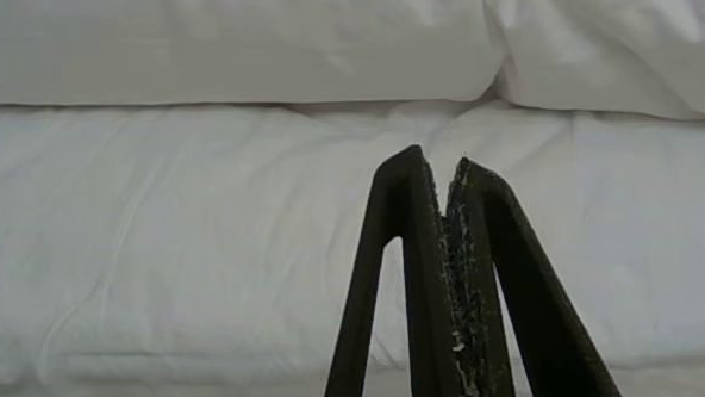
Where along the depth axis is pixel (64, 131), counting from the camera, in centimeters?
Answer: 45.4cm
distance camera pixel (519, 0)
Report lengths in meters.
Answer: 0.377m
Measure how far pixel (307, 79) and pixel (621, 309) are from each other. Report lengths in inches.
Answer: 8.0in
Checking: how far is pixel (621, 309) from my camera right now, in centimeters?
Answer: 35.6cm
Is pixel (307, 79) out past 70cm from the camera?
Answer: no
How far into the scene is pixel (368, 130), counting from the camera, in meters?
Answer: 0.439m
